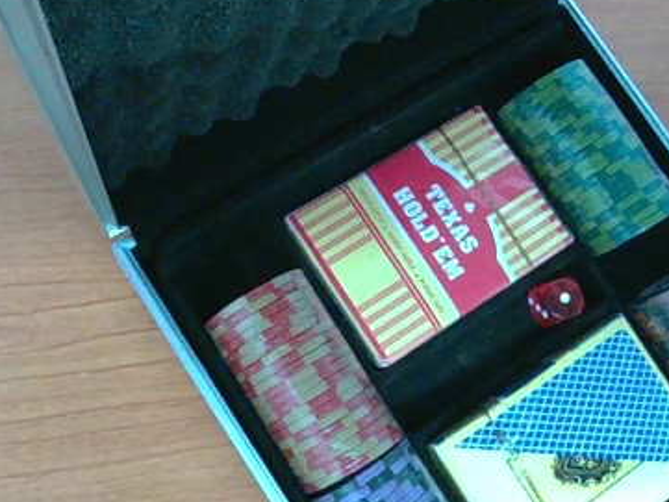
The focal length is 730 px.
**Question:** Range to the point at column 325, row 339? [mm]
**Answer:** about 240 mm

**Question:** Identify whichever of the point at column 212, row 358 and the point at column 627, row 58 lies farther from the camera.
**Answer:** the point at column 627, row 58

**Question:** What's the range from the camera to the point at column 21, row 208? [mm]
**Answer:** about 276 mm

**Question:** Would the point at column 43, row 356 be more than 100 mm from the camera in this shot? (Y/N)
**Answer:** Y

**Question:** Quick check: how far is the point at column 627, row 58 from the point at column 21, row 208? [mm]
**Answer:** about 270 mm

